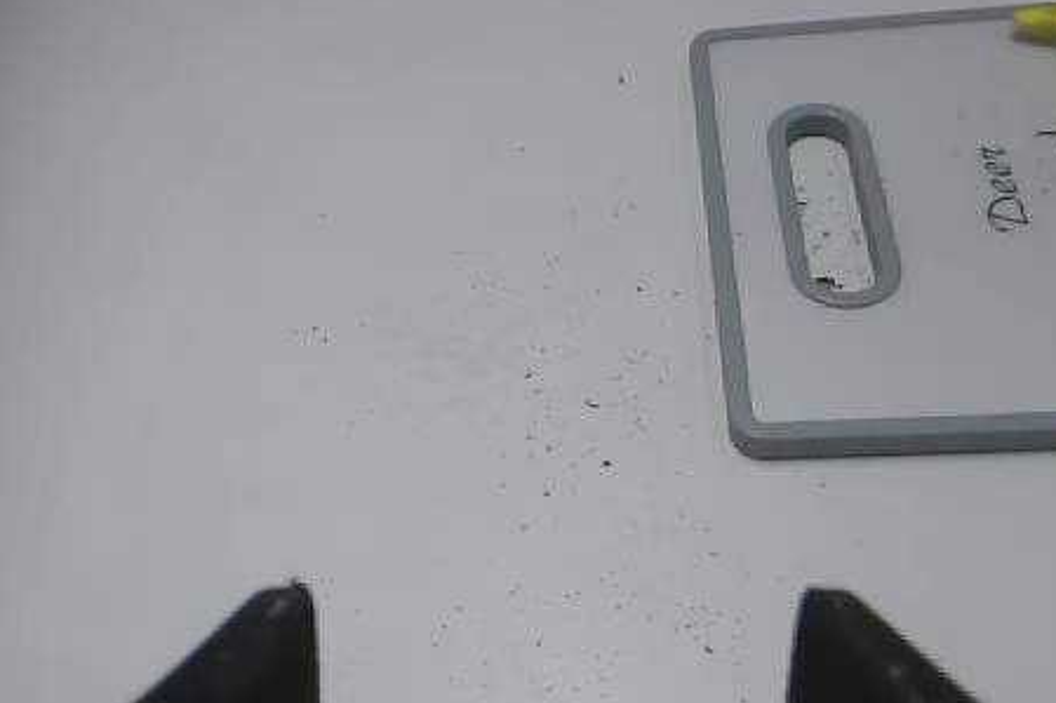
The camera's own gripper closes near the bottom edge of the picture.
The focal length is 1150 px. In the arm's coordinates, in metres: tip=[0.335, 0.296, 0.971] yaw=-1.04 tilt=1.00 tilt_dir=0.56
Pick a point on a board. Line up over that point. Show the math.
Board: at (749, 259)
Going straight down, the gripper lands: below the image
Offset right in the image ≈ 0.068 m
Offset up in the image ≈ 0.249 m
Image right, in the arm's axes = (cos(yaw), sin(yaw)) = (cos(-1.04), sin(-1.04)) = (0.506, -0.862)
Image up, in the arm's axes = (-sin(yaw), cos(yaw)) = (0.862, 0.506)
Move = offset right × image right + offset up × image up = 0.068 × (0.506, -0.862) + 0.249 × (0.862, 0.506) = (0.249, 0.067) m
Goal = tip + move = (0.335, 0.296) + (0.249, 0.067) = (0.584, 0.363) m
Length of the move = √(0.249² + 0.067²) = 0.258 m
Lined up already (within 0.02 m)? 0.258 ≥ 0.02, so no
